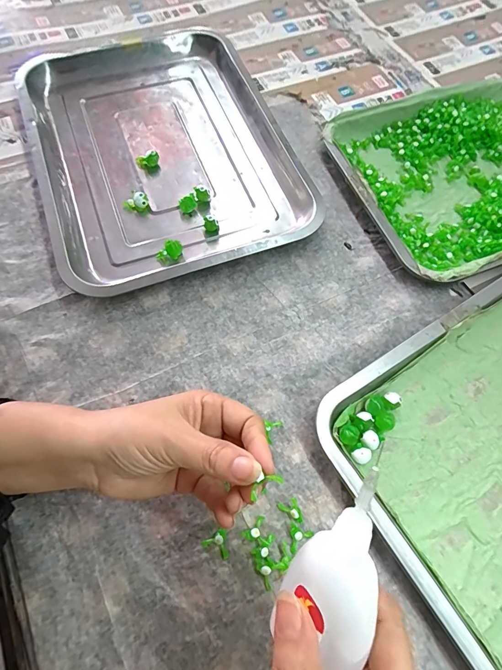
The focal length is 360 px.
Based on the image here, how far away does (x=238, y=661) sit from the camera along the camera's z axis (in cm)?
23.7

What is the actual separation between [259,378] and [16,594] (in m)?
0.227

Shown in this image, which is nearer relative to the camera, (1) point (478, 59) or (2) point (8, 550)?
(2) point (8, 550)

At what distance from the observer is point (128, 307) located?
338mm

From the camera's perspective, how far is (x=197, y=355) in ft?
1.058

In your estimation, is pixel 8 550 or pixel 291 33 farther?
pixel 291 33

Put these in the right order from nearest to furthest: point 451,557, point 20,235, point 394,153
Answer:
point 451,557, point 20,235, point 394,153

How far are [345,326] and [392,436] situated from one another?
0.104 metres

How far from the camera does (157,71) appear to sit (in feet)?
1.528

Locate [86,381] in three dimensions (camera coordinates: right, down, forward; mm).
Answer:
(-139, 40, 307)

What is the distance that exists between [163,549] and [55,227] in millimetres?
291

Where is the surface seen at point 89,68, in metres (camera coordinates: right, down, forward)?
(-0.203, -0.335, 0.459)

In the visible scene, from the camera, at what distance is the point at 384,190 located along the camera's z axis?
395 mm

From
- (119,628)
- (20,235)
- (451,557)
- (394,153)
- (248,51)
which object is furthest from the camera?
(248,51)

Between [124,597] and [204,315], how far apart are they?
22.1 centimetres

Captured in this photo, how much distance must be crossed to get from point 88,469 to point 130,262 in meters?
0.207

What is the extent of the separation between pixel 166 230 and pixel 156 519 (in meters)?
0.267

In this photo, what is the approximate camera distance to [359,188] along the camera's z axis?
387 mm

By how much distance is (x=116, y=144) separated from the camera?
1.366ft

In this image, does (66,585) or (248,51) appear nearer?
(66,585)

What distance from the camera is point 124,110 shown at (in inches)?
17.31

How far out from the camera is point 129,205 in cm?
38.1

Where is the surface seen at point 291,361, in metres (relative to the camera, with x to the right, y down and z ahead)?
(0.035, 0.023, 0.323)
